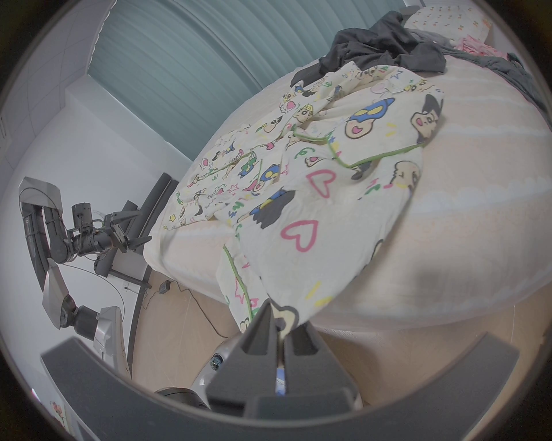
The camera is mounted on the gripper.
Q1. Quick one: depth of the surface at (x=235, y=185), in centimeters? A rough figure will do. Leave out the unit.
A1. 24

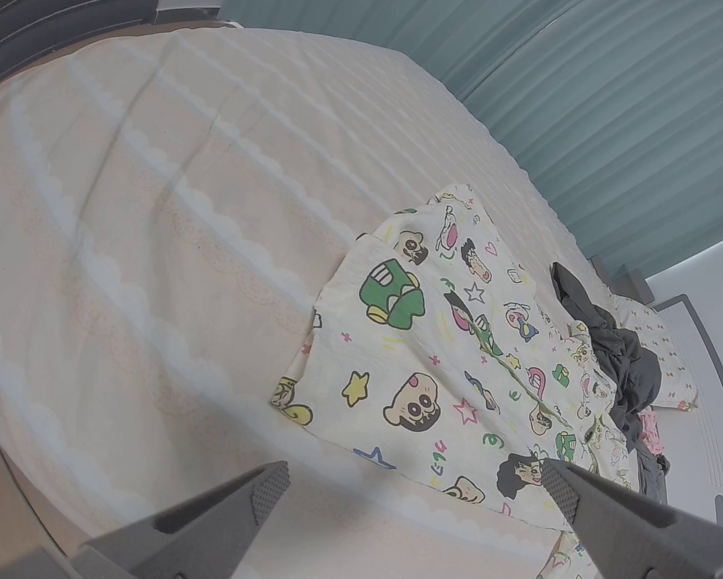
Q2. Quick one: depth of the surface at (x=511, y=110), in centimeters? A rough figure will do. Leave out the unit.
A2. 114

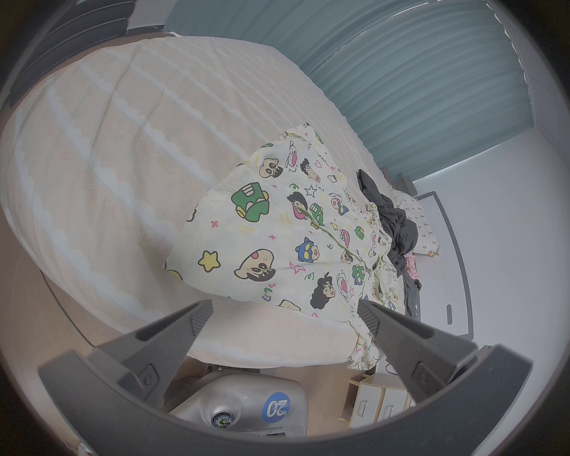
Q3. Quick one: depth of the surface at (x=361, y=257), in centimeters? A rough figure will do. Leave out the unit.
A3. 36

